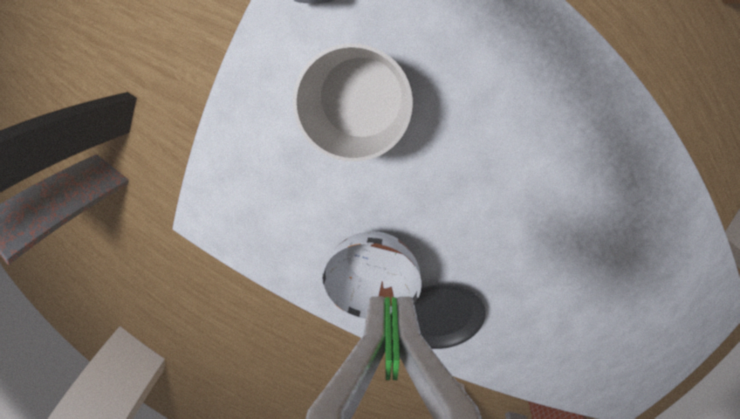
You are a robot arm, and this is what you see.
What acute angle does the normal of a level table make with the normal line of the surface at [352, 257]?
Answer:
1 degree
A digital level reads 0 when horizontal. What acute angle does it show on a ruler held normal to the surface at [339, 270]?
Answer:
32 degrees
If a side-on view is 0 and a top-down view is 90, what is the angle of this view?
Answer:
64 degrees
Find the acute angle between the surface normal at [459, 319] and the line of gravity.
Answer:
0 degrees
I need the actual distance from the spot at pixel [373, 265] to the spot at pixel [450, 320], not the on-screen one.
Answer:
20.7 cm
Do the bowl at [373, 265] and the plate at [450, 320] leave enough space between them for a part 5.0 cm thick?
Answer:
No
